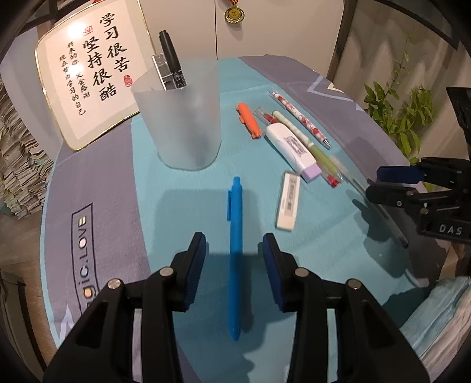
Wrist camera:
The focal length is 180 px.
**checking depth order, the floral pen at 300,118 or the black marker at 170,59 nearer the camera? Answer in a sentence.**
It looks like the black marker is nearer.

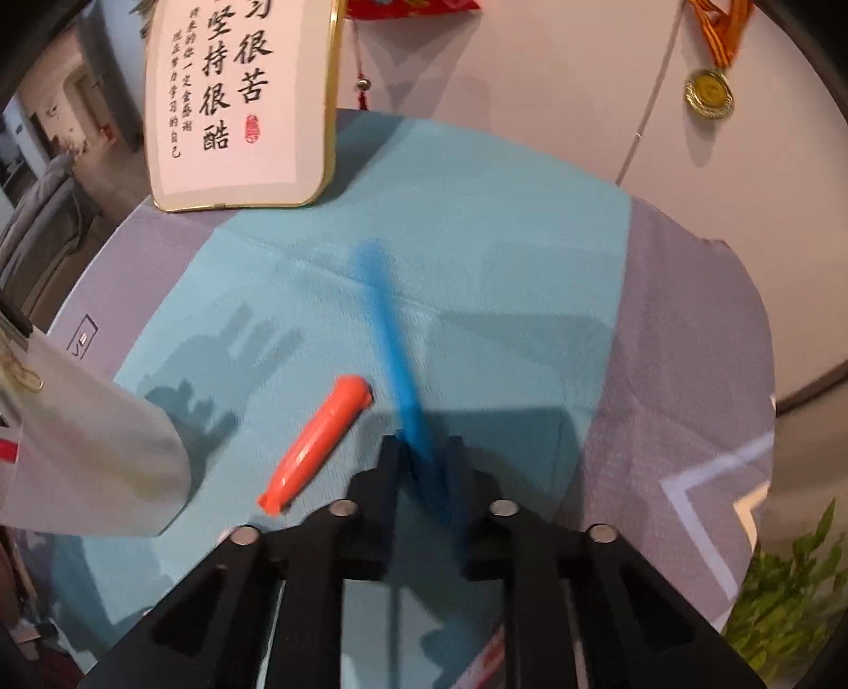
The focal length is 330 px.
**checking depth order, the orange pen at 318,444 or the blue pen at 390,329 nearer the camera? Answer in a sentence.**
It looks like the orange pen is nearer.

